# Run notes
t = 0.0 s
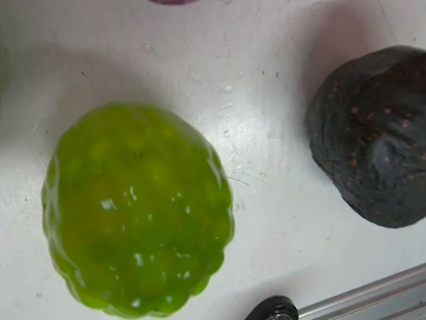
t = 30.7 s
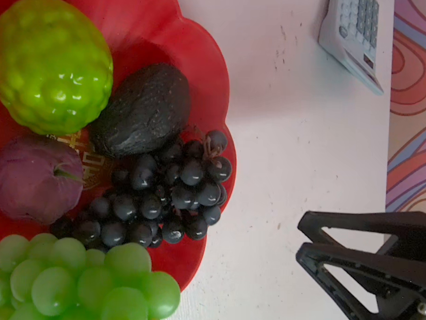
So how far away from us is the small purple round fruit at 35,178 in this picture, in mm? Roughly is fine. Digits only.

173

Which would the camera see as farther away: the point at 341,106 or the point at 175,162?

point at 341,106

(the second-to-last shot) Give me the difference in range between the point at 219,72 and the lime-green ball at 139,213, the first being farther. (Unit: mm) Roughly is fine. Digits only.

60

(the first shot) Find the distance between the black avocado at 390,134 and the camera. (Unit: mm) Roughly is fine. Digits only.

139

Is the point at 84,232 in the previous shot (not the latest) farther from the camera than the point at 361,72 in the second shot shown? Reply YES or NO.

NO

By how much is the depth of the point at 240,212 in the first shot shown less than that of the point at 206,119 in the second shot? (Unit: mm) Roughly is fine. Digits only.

94

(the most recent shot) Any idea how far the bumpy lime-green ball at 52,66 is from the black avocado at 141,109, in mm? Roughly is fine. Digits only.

73

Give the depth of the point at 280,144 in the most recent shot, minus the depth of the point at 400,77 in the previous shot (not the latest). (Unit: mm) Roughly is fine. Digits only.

284

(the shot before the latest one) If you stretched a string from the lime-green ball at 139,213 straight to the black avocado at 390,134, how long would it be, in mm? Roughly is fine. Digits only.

103

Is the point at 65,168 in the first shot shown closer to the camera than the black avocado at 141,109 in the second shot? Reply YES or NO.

YES

